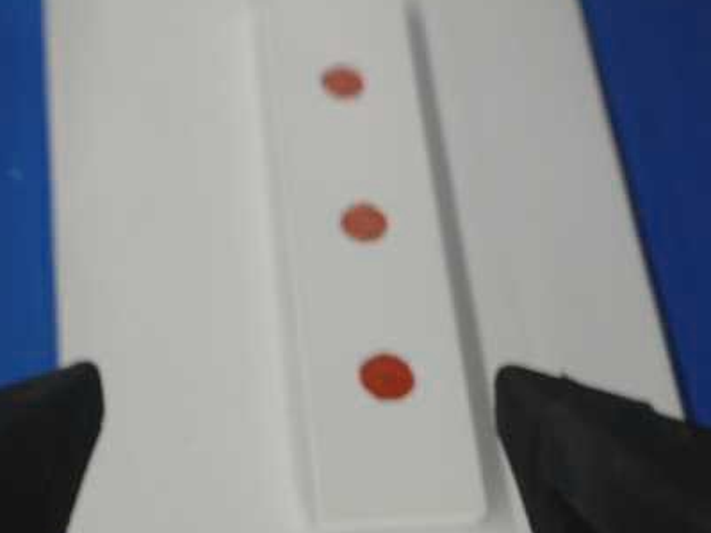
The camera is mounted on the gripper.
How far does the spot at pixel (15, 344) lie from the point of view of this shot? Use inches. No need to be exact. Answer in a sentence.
The distance from the camera to the spot at pixel (15, 344) is 16in.

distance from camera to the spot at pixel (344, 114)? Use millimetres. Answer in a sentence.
The distance between the lens and the spot at pixel (344, 114) is 447mm.

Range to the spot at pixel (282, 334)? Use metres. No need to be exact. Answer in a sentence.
Measured from the camera, the spot at pixel (282, 334) is 0.41m away.

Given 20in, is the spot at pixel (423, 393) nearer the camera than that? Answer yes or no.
yes

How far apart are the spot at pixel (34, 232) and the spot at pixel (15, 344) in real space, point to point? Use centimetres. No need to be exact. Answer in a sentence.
Measured in 3D, the distance from the spot at pixel (34, 232) to the spot at pixel (15, 344) is 5cm.

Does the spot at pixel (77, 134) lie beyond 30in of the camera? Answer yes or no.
no

